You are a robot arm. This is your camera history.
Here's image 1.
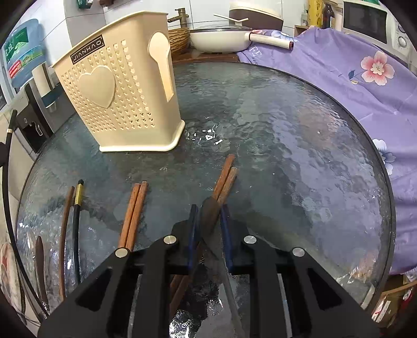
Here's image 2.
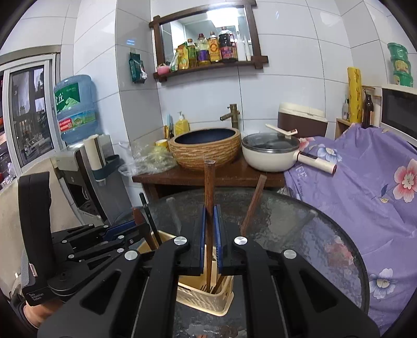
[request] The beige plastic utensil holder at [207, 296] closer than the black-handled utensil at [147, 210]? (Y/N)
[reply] Y
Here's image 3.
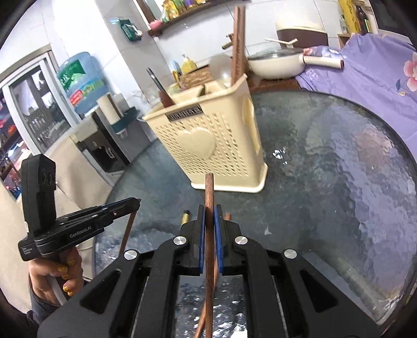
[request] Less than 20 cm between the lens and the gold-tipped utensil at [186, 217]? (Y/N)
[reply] N
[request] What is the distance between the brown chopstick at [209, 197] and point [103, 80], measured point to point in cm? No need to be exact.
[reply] Taking depth into account, the brown chopstick at [209, 197] and point [103, 80] are 110 cm apart.
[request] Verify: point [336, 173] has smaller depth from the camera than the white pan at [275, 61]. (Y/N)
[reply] Y
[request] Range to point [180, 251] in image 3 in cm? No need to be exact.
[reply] From the lens, point [180, 251] in image 3 is about 7 cm away.
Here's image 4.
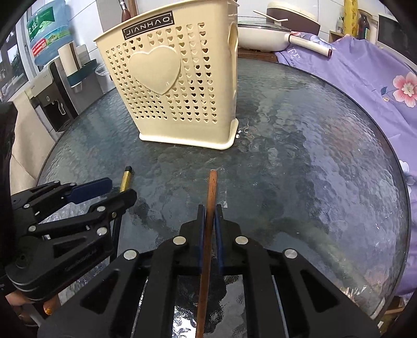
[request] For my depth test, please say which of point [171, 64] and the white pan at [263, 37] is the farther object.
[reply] Of point [171, 64] and the white pan at [263, 37], the camera is farther from the white pan at [263, 37].
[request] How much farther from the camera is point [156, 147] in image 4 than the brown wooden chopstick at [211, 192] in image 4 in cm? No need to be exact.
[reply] The difference in camera distance, point [156, 147] in image 4 minus the brown wooden chopstick at [211, 192] in image 4, is 6 cm.
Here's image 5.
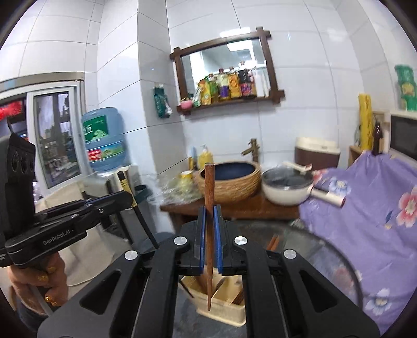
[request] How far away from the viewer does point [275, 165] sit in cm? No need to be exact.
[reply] From the viewpoint of this photo, point [275, 165] is 108 cm away.
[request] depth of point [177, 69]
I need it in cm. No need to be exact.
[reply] From the look of it, point [177, 69] is 107 cm from the camera.
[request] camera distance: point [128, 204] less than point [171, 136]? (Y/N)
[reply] Y
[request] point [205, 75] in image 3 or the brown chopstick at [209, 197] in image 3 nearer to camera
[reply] Of point [205, 75] in image 3 and the brown chopstick at [209, 197] in image 3, the one in front from the camera's view is the brown chopstick at [209, 197] in image 3.
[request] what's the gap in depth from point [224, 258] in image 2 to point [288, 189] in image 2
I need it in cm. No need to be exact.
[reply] The depth gap between point [224, 258] in image 2 and the farther point [288, 189] in image 2 is 54 cm.
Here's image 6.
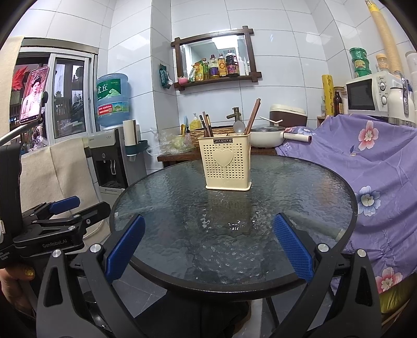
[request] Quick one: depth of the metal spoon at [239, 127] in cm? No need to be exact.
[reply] The z-distance from the camera to the metal spoon at [239, 127] is 45 cm.
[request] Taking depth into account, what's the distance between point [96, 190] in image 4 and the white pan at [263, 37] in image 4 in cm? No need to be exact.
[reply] The real-world distance between point [96, 190] in image 4 and the white pan at [263, 37] in image 4 is approximately 69 cm.
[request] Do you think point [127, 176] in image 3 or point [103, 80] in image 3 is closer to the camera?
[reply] Between point [103, 80] in image 3 and point [127, 176] in image 3, the nearer to the camera turns out to be point [127, 176] in image 3.
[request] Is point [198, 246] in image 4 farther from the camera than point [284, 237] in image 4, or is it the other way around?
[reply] Of point [198, 246] in image 4 and point [284, 237] in image 4, the more remote from the camera is point [284, 237] in image 4.
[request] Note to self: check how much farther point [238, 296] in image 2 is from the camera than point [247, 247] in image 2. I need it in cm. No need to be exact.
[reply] With point [247, 247] in image 2 set to zero depth, point [238, 296] in image 2 sits at 17 cm.
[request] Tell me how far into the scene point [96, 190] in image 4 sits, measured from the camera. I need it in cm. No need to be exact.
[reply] The depth of point [96, 190] in image 4 is 14 cm.
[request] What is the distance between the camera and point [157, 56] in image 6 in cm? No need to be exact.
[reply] Point [157, 56] in image 6 sits 102 cm from the camera.
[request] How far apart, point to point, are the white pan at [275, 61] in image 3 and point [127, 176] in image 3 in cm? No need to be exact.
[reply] In the real scene, the white pan at [275, 61] in image 3 and point [127, 176] in image 3 are separated by 70 cm, point to point.
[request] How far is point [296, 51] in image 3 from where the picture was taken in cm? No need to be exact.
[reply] The camera is separated from point [296, 51] in image 3 by 46 cm.
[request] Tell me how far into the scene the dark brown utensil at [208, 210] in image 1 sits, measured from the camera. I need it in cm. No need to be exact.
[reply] The depth of the dark brown utensil at [208, 210] in image 1 is 13 cm.
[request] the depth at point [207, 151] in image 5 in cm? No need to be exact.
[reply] Relative to the camera, point [207, 151] in image 5 sits at a depth of 120 cm.
